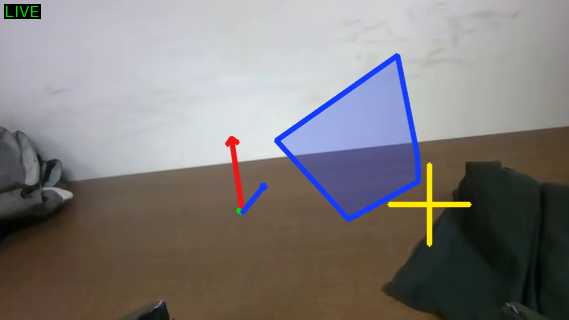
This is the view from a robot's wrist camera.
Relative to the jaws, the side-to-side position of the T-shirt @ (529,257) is 18 cm right.
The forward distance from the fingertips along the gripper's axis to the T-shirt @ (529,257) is 19 cm.
